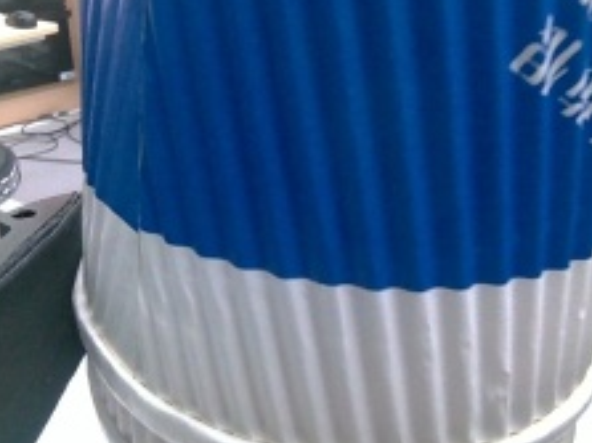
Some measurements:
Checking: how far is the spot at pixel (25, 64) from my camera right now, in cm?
260.7
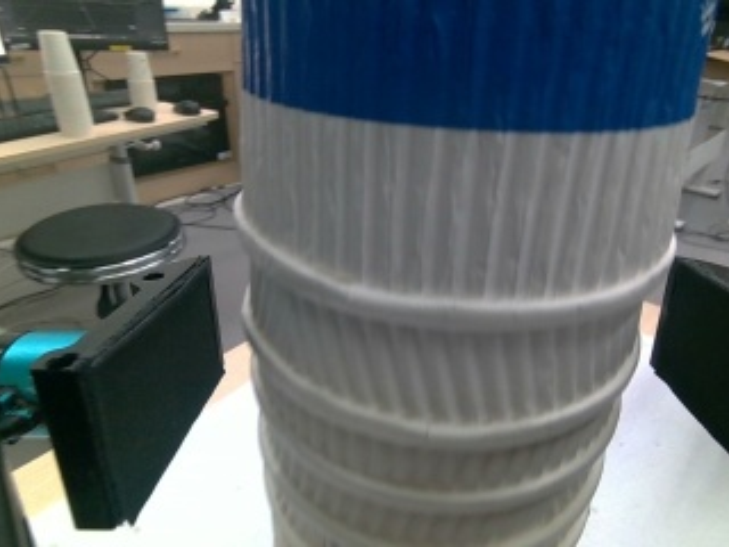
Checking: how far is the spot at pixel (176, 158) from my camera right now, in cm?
271.9
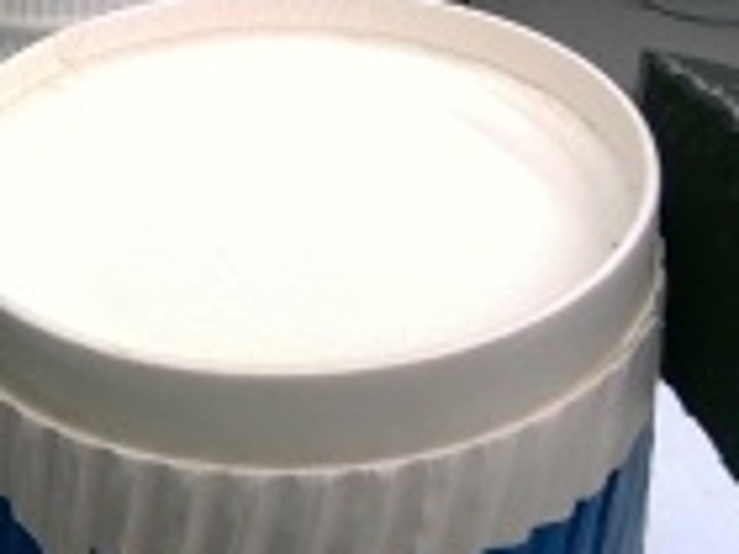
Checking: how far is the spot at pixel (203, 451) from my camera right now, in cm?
7.5
